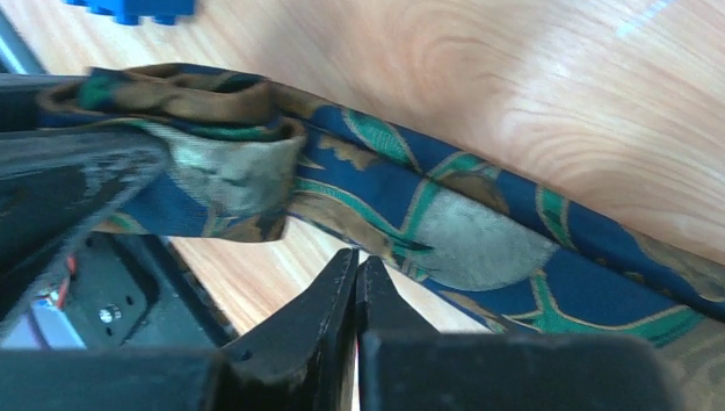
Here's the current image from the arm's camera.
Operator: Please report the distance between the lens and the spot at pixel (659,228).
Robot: 5.0 in.
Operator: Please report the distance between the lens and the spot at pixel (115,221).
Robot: 5.7 in.
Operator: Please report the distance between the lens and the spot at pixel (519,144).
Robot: 5.6 in.
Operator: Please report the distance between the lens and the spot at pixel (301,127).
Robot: 5.9 in.
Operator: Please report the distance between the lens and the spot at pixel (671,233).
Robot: 5.0 in.
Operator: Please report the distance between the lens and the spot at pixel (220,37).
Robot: 7.6 in.
